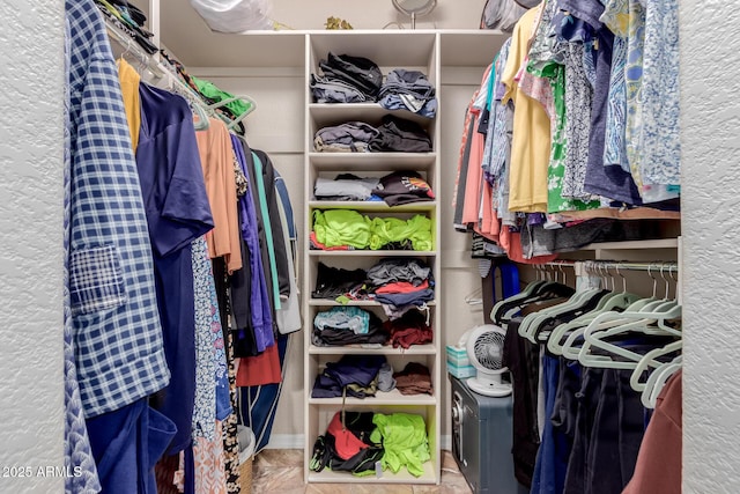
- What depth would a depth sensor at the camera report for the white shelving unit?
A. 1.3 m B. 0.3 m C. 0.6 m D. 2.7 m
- D.
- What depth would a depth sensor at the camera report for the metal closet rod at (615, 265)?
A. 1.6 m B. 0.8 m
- A.
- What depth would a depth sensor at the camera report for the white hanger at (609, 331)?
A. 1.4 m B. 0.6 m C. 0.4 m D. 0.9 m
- A.
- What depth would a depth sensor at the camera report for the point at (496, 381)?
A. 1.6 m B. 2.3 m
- B.
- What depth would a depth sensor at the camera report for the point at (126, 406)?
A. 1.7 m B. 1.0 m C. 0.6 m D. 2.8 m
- B.
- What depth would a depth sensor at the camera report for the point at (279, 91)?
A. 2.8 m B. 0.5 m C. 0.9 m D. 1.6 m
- A.
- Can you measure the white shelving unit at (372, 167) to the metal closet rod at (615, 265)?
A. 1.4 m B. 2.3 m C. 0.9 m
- A.
